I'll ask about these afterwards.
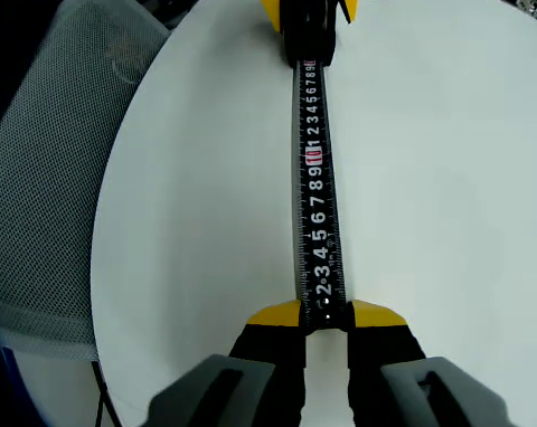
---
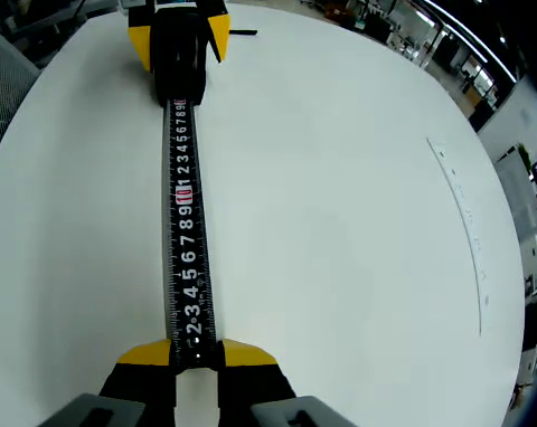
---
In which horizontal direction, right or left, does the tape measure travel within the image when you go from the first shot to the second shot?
Left
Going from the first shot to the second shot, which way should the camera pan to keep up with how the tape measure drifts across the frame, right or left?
Left
